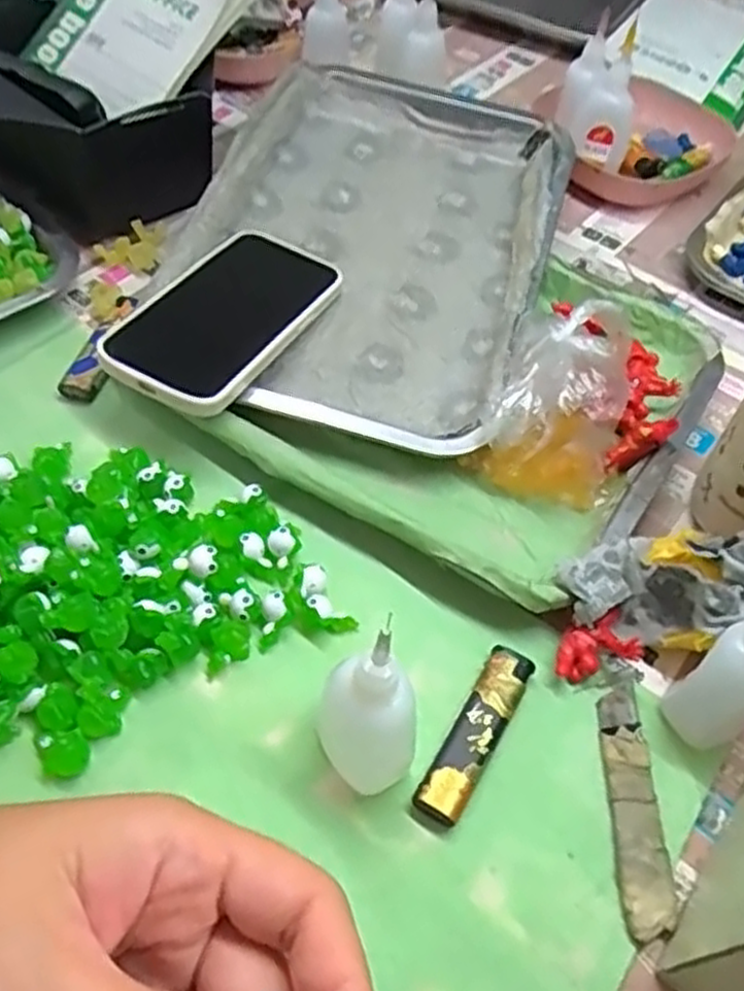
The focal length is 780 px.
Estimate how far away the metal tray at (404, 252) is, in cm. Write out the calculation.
Opposite edges: (192, 211), (534, 305)
Physical size across the line of sight ≈ 22.7 cm
Apparent size = sqrt((534 - 192)^2 + (305 - 211)^2) = 355 px
Depth = focal length * physical size / apparent size = 780 * 22.7 / 355 = 49.9 cm
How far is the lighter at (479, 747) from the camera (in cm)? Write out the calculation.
Opposite edges: (518, 653), (429, 818)
Physical size across the line of sight ≈ 7.8 cm
Apparent size = sqrt((518 - 429)^2 + (818 - 653)^2) = 187 px
Depth = focal length * physical size / apparent size = 780 * 7.8 / 187 = 32.5 cm
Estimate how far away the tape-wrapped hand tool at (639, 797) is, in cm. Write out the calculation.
Opposite edges: (613, 686), (655, 939)
Physical size across the line of sight ≈ 10.3 cm
Apparent size = sqrt((655 - 613)^2 + (939 - 686)^2) = 256 px
Depth = focal length * physical size / apparent size = 780 * 10.3 / 256 = 31.4 cm
